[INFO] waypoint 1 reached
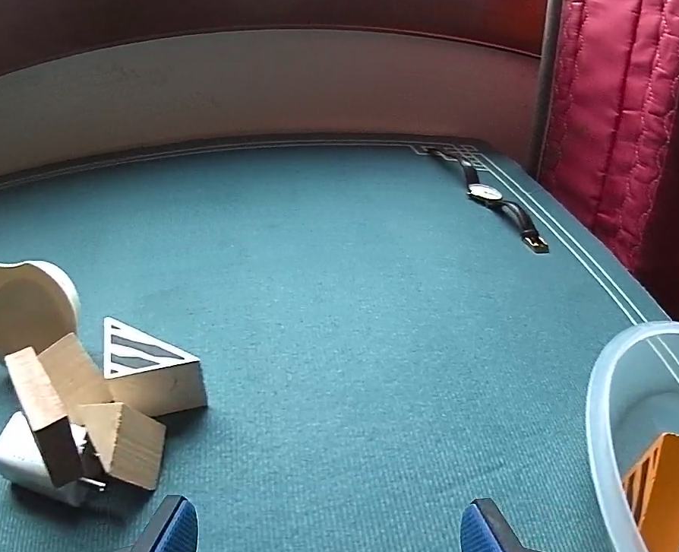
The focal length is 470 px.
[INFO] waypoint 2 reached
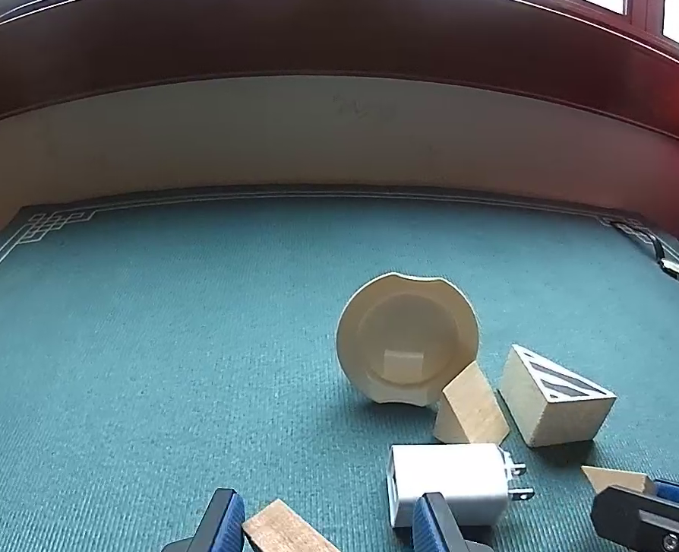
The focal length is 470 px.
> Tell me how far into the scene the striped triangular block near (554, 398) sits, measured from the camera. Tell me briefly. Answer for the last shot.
I'd estimate 7.2 inches.
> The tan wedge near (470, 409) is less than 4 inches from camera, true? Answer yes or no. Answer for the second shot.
no
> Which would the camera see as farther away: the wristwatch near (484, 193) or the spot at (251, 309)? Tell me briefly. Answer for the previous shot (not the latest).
I'd go with the wristwatch near (484, 193).
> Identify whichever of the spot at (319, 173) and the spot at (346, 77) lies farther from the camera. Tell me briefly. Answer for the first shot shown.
My answer is the spot at (346, 77).
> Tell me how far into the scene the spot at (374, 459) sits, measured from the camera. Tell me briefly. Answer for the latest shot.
It's roughly 7.4 inches from the lens.
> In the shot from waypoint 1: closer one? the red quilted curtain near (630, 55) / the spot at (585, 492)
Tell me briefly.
The spot at (585, 492) is closest.
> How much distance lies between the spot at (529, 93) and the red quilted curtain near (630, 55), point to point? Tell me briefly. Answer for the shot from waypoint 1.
Best guess: 8.3 inches.
